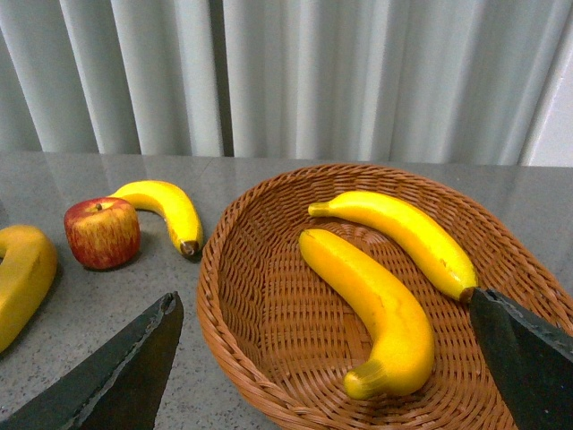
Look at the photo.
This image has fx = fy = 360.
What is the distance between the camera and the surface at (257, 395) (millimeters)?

170 millimeters

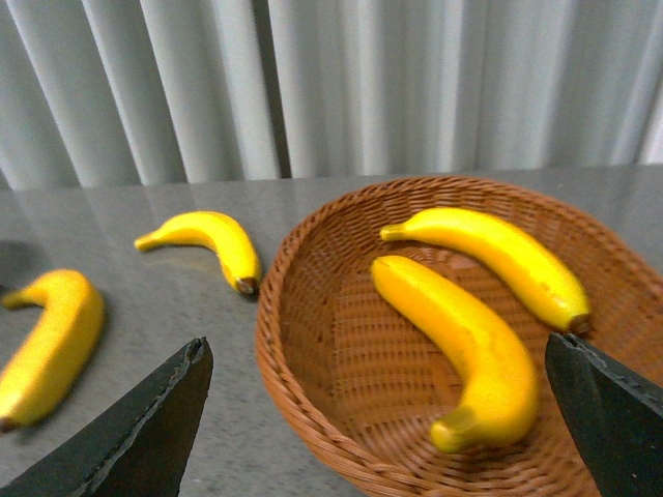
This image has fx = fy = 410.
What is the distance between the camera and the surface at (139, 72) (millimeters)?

608 millimeters

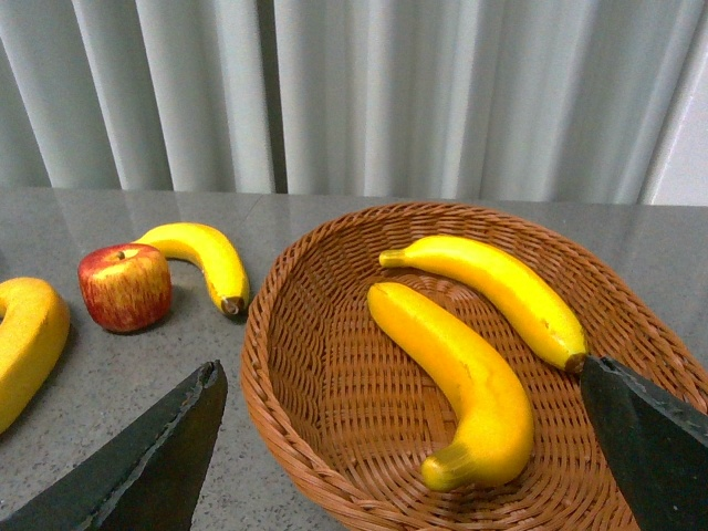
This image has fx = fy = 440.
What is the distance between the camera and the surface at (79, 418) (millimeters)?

286 millimeters

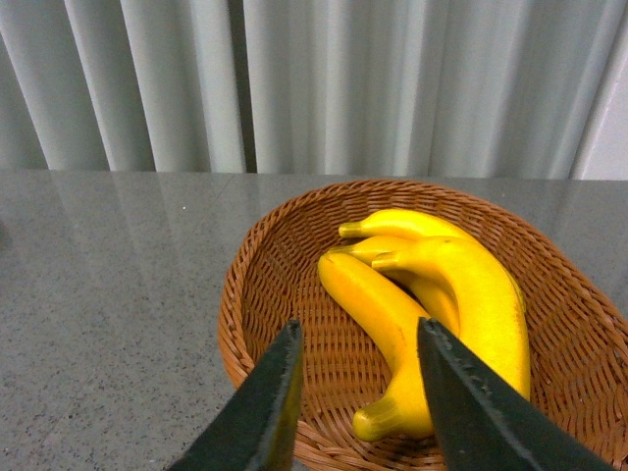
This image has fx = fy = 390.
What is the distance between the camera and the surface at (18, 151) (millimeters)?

671 millimeters

